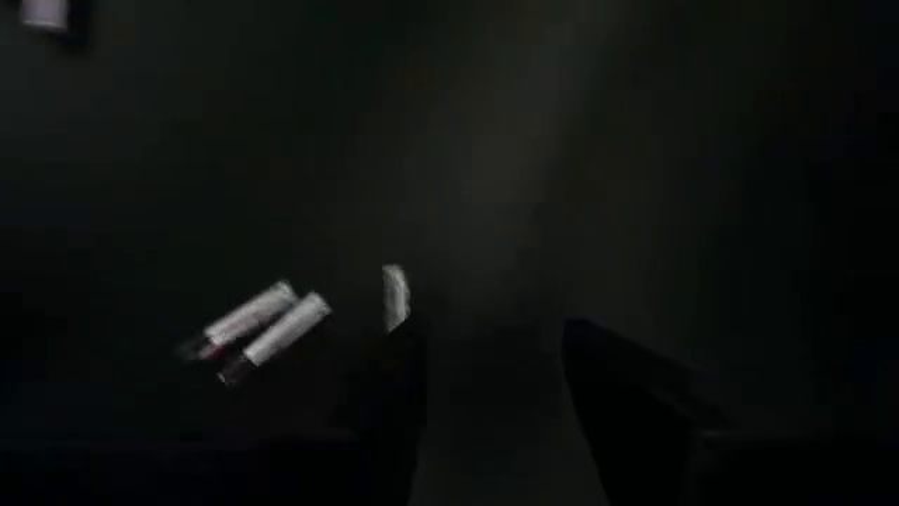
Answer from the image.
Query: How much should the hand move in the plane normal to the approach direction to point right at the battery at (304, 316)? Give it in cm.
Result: left by 6.6 centimetres, down by 2.4 centimetres
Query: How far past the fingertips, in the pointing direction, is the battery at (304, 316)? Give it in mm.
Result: about 55 millimetres
